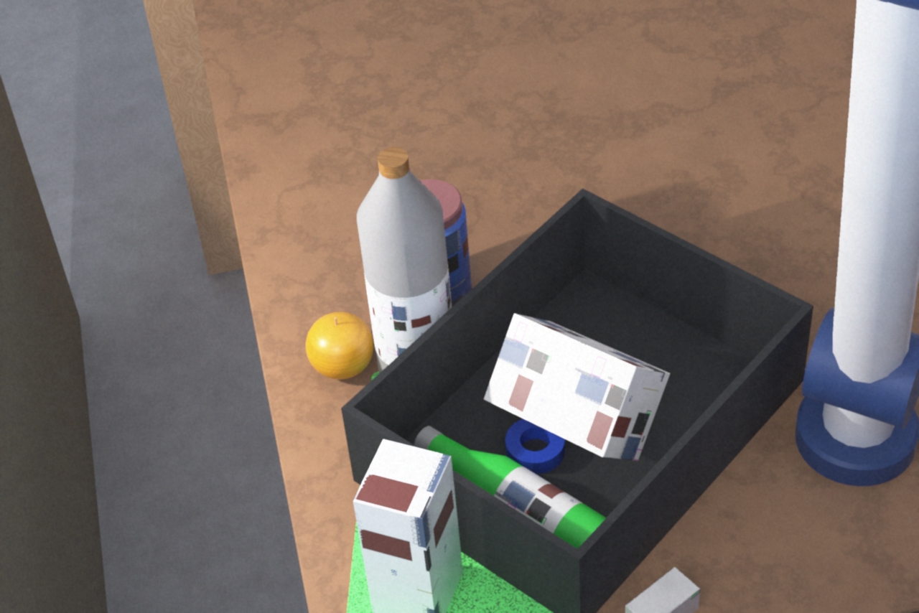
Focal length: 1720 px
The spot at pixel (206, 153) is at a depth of 2.95 m.
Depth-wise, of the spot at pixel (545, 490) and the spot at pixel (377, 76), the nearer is the spot at pixel (545, 490).
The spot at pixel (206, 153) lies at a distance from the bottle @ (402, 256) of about 1.29 m.
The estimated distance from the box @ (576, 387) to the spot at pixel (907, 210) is 0.42 m.
